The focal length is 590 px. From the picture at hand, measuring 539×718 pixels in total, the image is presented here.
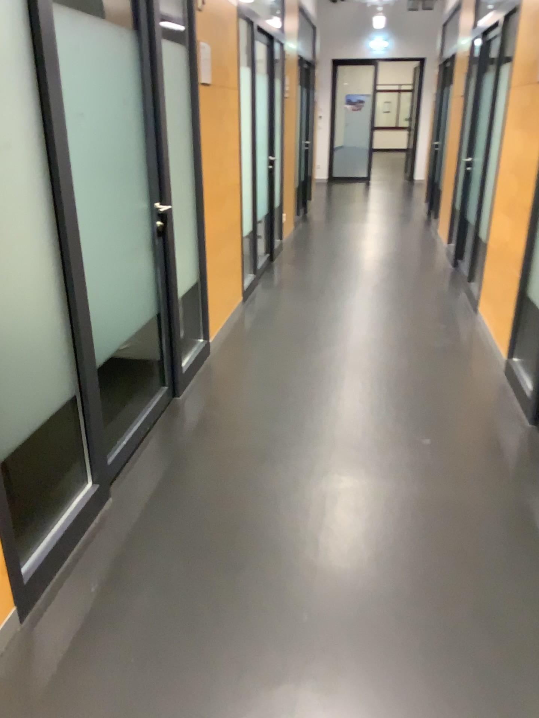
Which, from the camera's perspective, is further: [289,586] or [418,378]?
[418,378]

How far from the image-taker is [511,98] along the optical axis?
3621mm

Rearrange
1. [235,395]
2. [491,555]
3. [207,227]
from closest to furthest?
[491,555], [235,395], [207,227]

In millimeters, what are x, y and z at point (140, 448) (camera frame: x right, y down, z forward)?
(-581, 444, 2688)

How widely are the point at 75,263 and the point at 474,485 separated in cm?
178

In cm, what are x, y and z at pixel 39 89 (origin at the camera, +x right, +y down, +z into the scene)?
(-67, -77, 173)

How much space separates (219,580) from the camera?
6.39ft

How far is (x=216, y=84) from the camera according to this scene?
332cm

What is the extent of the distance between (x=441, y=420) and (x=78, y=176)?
6.57 feet

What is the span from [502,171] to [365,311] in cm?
137

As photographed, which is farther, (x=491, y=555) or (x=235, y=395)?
(x=235, y=395)

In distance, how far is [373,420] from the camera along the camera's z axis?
9.68 ft

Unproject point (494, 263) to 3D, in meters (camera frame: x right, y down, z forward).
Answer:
(1.50, -0.58, 3.94)

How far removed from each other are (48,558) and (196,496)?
64cm

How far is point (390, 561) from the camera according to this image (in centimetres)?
203

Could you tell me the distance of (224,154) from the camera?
3.54m

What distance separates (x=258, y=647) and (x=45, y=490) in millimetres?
1078

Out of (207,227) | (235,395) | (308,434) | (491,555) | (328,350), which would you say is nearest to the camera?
(491,555)

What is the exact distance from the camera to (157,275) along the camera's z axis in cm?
287

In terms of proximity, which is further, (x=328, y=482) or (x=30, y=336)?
(x=328, y=482)

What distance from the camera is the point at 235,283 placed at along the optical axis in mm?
4117

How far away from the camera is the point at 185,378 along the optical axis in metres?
3.39

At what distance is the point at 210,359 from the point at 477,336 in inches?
71.9
